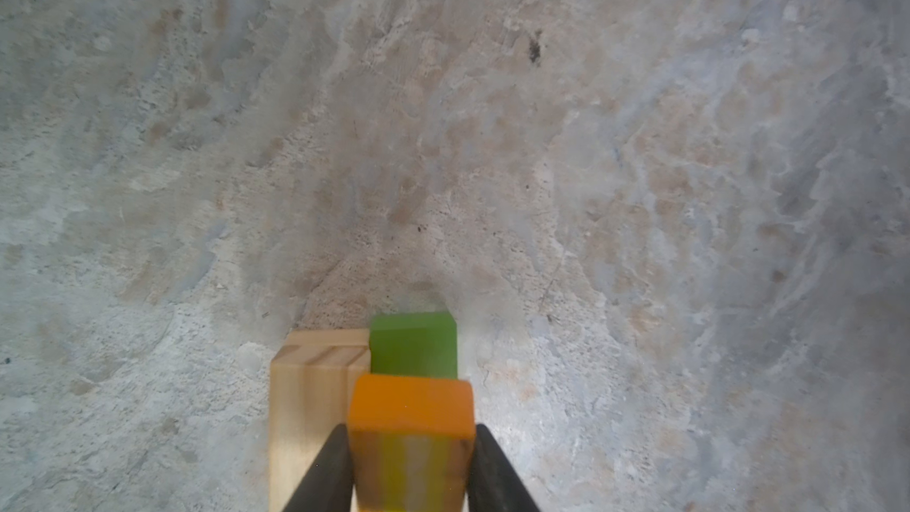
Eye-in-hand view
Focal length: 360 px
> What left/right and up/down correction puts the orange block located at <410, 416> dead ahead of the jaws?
right: 0.0 inches; up: 0.7 inches
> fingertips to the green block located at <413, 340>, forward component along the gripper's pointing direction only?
1.3 inches
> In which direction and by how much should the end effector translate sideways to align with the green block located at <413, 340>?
right: 0.1 inches
